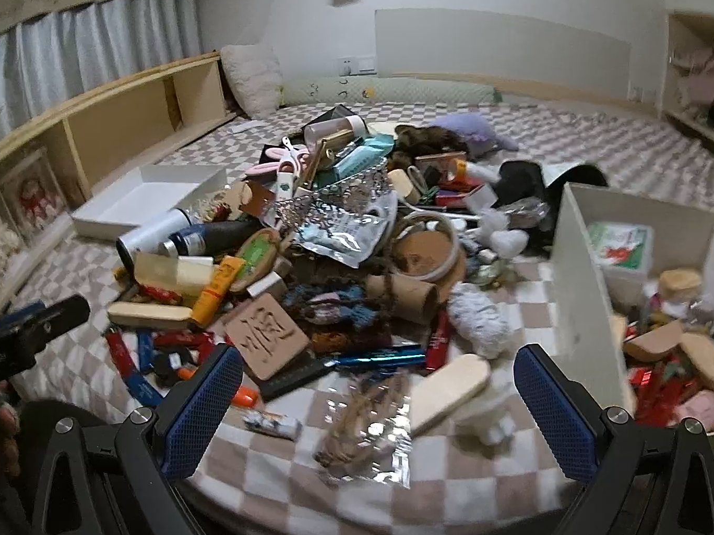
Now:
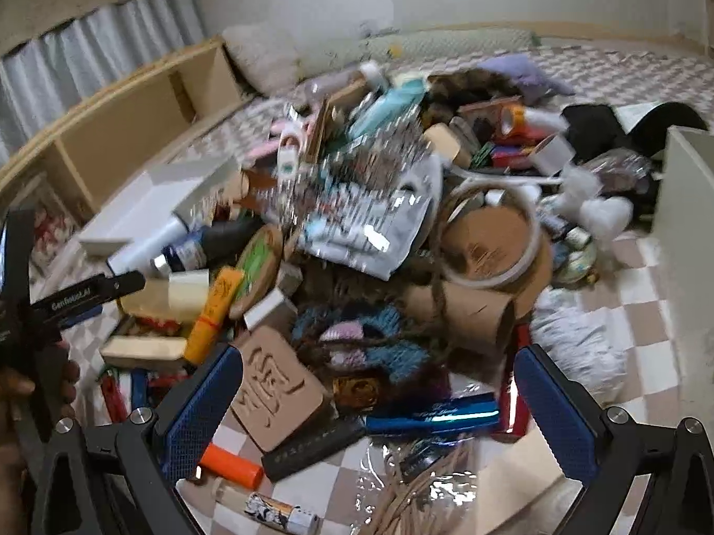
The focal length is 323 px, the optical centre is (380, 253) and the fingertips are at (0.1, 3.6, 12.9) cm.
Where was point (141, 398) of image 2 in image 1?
[147, 349]
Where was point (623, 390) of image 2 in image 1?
[510, 346]
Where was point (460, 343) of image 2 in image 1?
[399, 311]
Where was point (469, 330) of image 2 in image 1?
[405, 302]
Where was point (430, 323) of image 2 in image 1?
[381, 297]
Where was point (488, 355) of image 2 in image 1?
[417, 322]
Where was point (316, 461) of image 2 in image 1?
[298, 386]
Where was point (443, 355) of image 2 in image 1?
[388, 315]
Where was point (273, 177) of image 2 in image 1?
[272, 192]
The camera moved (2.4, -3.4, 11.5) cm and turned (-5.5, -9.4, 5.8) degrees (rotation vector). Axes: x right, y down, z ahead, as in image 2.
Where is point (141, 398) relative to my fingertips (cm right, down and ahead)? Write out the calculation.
Match in image 1: (147, 349)
Lens distortion: too large to triangulate
Estimated depth ≈ 21.9 cm
Right of the camera ≈ -22.6 cm
Down from the camera ≈ 13.6 cm
Offset = (right, down, depth) - fingertips = (-22.6, 13.6, 21.9) - (0.1, 3.6, 12.9) = (-22.7, 10.0, 9.0) cm
If I closed now, would that point be between the fingertips? no
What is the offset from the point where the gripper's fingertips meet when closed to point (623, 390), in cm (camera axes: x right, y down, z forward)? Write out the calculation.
Match in image 1: (510, 346)
Lens distortion: too large to triangulate
Estimated depth ≈ 14.8 cm
Right of the camera ≈ 15.4 cm
Down from the camera ≈ 8.7 cm
Offset = (right, down, depth) - fingertips = (15.4, 8.7, 14.8) - (0.1, 3.6, 12.9) = (15.3, 5.1, 1.9) cm
If I closed now, would that point be between the fingertips? no
